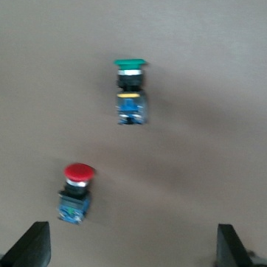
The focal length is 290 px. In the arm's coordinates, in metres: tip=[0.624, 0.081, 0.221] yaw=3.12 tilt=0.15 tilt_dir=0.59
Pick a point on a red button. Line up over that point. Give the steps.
Red button: pixel (78, 187)
Where the gripper would land: (166, 138)
Offset right in the image ≈ -0.115 m
Offset up in the image ≈ -0.063 m
Image right, in the arm's axes = (cos(yaw), sin(yaw)) = (cos(3.12), sin(3.12)) = (-1.000, 0.022)
Image up, in the arm's axes = (-sin(yaw), cos(yaw)) = (-0.022, -1.000)
Move = offset right × image right + offset up × image up = -0.115 × (-1.000, 0.022) + (-0.063) × (-0.022, -1.000) = (0.116, 0.060) m
Goal = tip + move = (0.624, 0.081) + (0.116, 0.060) = (0.740, 0.141) m
Length of the move = √(0.116² + 0.060²) = 0.131 m
Lined up to begin with (within 0.02 m)? 0.131 ≥ 0.02, so no
